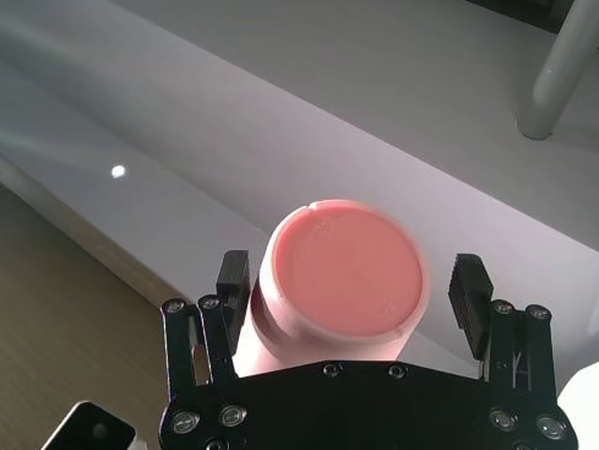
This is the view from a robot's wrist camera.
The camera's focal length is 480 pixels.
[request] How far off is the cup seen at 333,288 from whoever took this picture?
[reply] 14.7 cm.
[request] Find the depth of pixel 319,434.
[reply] 10.6 cm.
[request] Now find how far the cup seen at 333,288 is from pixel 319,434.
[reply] 4.9 cm.
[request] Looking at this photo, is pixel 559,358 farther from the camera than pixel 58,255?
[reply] No.
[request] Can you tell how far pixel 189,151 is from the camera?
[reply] 113.3 cm.
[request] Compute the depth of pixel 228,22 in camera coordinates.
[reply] 83.0 cm.
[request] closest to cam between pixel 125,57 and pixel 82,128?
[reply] Pixel 125,57.
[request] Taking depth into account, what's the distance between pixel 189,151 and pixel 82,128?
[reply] 47.8 cm.
